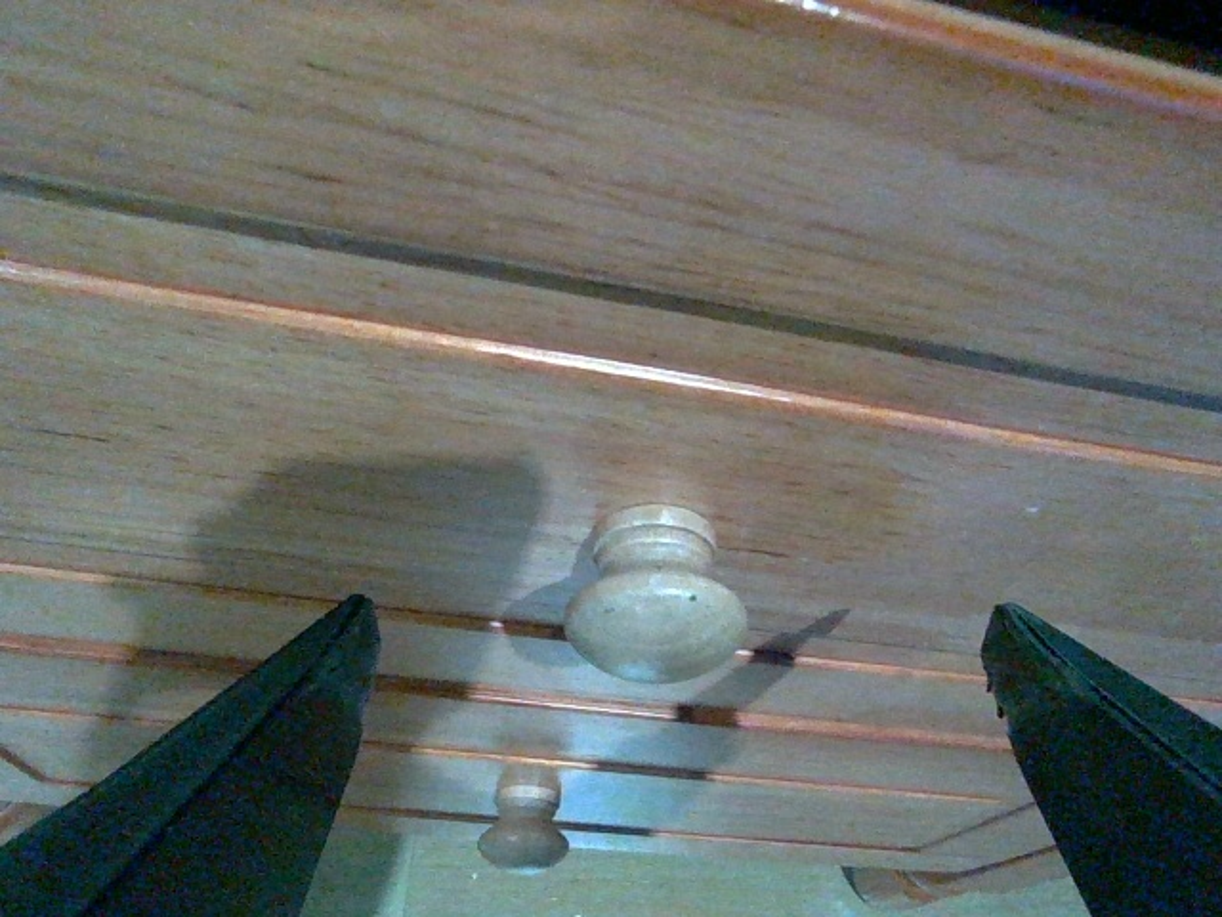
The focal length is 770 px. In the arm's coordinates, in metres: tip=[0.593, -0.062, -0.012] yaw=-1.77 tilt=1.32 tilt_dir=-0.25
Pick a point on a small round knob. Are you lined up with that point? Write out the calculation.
Small round knob: pixel (653, 598)
Spot straight below the gripper: (677, 630)
Offset right in the picture: about -0.006 m
Offset up in the picture: about -0.004 m
Picture right, in the arm's axes = (cos(yaw), sin(yaw)) = (cos(-1.77), sin(-1.77)) = (-0.198, -0.980)
Picture up, in the arm's axes = (-sin(yaw), cos(yaw)) = (0.980, -0.198)
Move = offset right * picture right + offset up * picture up = -0.006 * (-0.198, -0.980) + (-0.004) * (0.980, -0.198) = (-0.003, 0.007) m
Goal = tip + move = (0.593, -0.062) + (-0.003, 0.007) = (0.590, -0.055) m
Distance to move = sqrt((-0.003)^2 + 0.007^2) = 0.008 m
Lined up (within 0.02 m)? 0.008 < 0.02, so yes
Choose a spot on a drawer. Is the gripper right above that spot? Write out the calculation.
Drawer: pixel (384, 440)
Spot straight below the gripper: (677, 630)
Offset right in the picture: about -0.040 m
Offset up in the picture: about 0.008 m
Picture right, in the arm's axes = (cos(yaw), sin(yaw)) = (cos(-1.77), sin(-1.77)) = (-0.198, -0.980)
Picture up, in the arm's axes = (-sin(yaw), cos(yaw)) = (0.980, -0.198)
Move = offset right * picture right + offset up * picture up = -0.040 * (-0.198, -0.980) + 0.008 * (0.980, -0.198) = (0.016, 0.038) m
Goal = tip + move = (0.593, -0.062) + (0.016, 0.038) = (0.609, -0.024) m
Distance to move = sqrt(0.016^2 + 0.038^2) = 0.041 m
Lined up (within 0.02 m)? 0.041 >= 0.02, so no
